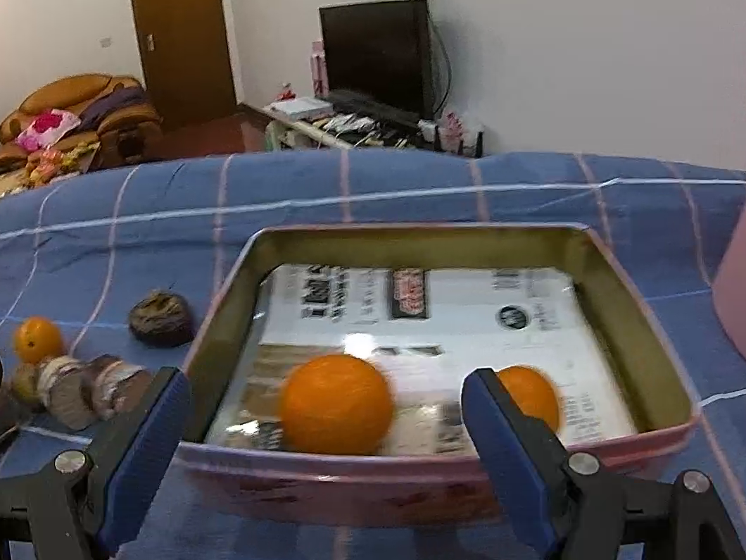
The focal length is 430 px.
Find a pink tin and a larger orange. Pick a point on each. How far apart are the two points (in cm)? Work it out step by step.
Pink tin: at (438, 485), depth ≈ 12.1 cm
Larger orange: at (336, 413), depth ≈ 15.6 cm
Difference across the image ≈ 3.5 cm
Depth difference = 15.6 - 12.1 = 3.5 cm
Straight-line distance = sqrt(difference across the image^2 + depth difference^2) = sqrt(3.5^2 + 3.5^2) = 4.9 cm
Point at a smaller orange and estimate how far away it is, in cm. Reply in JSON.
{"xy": [530, 396], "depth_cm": 15.0}
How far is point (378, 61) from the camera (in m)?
1.617
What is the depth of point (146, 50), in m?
3.614
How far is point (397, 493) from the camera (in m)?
0.126
